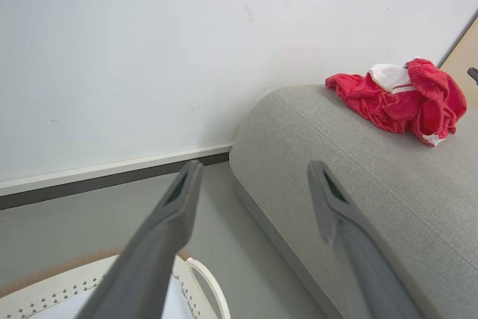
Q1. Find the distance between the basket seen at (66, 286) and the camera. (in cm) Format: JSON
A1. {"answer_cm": 33.7}

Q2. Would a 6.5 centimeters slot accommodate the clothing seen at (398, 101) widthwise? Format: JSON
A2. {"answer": false}

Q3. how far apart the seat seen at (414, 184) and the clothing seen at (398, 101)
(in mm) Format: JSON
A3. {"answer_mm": 149}

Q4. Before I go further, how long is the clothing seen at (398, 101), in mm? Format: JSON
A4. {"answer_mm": 236}

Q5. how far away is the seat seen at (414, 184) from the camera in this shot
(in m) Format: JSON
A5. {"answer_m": 0.403}

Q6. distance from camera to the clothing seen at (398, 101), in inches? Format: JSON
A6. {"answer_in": 18.0}

